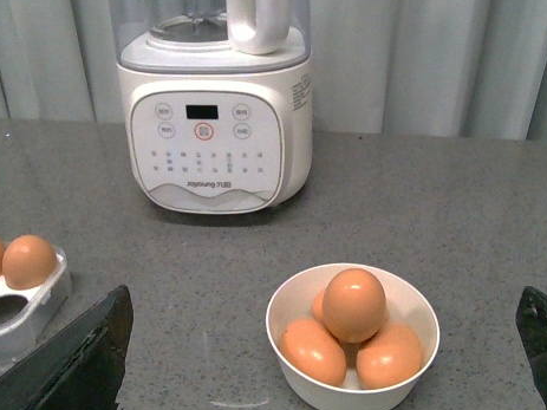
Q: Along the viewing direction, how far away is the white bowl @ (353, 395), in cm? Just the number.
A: 28.5
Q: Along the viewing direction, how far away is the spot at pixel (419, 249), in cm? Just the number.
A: 47.3
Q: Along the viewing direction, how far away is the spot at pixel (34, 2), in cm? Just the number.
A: 65.3
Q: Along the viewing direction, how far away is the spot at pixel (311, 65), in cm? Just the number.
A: 47.3
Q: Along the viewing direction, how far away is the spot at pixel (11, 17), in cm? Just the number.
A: 68.6
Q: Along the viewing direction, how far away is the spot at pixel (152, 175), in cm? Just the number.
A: 47.6
